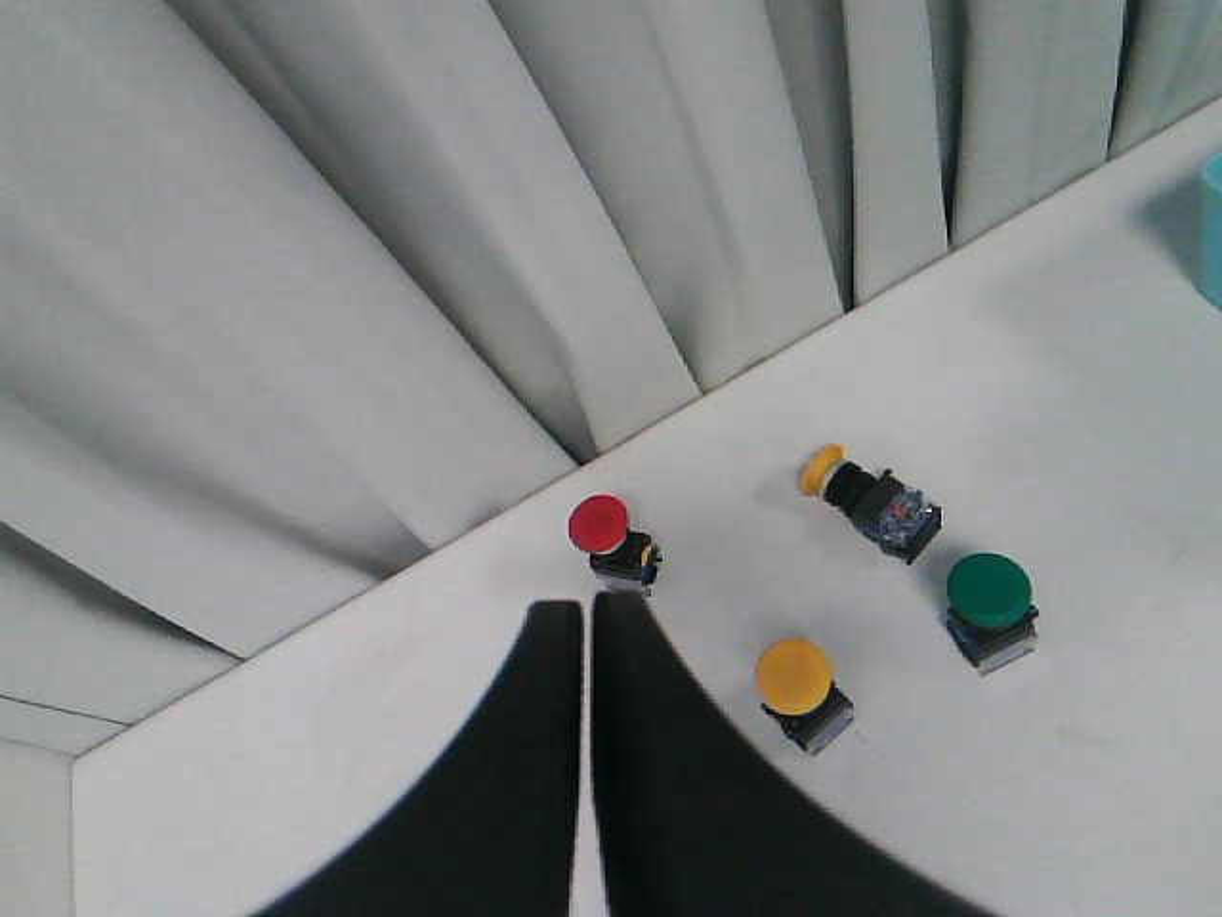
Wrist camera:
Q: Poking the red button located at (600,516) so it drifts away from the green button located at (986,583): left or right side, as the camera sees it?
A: right
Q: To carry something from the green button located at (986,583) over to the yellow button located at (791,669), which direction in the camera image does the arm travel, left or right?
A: left
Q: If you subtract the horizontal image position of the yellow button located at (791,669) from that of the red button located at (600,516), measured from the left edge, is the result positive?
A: no
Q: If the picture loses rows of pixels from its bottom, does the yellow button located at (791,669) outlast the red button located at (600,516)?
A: no
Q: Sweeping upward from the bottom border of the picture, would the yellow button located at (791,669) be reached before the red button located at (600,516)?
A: yes
